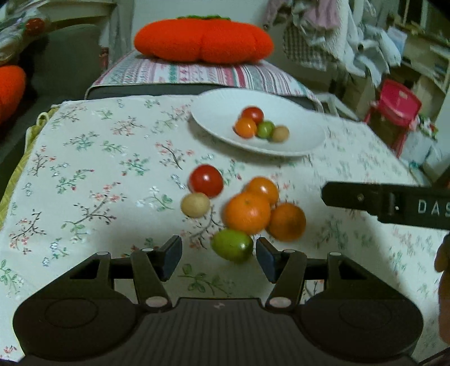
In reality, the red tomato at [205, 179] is 34 millimetres wide.
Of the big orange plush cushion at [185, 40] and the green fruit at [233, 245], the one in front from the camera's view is the green fruit.
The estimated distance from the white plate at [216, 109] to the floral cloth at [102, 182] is 210 millimetres.
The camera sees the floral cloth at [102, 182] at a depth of 215 millimetres.
